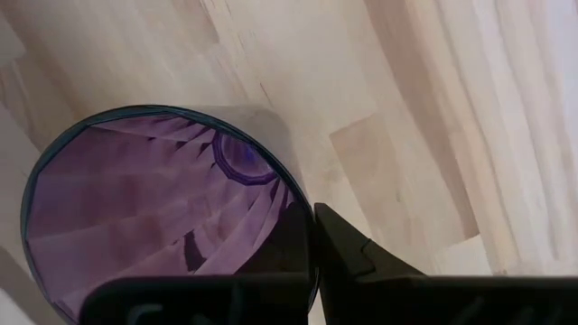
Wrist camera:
<question>depth of the spot at (159, 43)
In m, please.</question>
<answer>0.230 metres.</answer>
<question>Can you estimate how far the spot at (50, 46) is from the spot at (159, 43) (m)?</question>
<answer>0.086 metres.</answer>
<question>the depth at the spot at (50, 46) (m)?</question>
<answer>0.229 metres.</answer>
<question>i need the depth for the spot at (184, 20)
In m, please.</question>
<answer>0.226 metres.</answer>
<question>From where the camera is, is the spot at (117, 99) the more distant one compared to the spot at (459, 238)? (Y/N)</question>
<answer>N.</answer>
<question>Based on this photo, what's the distance between the spot at (459, 238) and the spot at (320, 161) (m)?</question>
<answer>0.159 metres.</answer>
<question>For this image, determine the depth of the spot at (320, 161). In m, please.</question>
<answer>0.260 metres.</answer>
<question>Work out how far the spot at (396, 21) is from the camera's viewpoint. In m, please.</question>
<answer>0.227 metres.</answer>
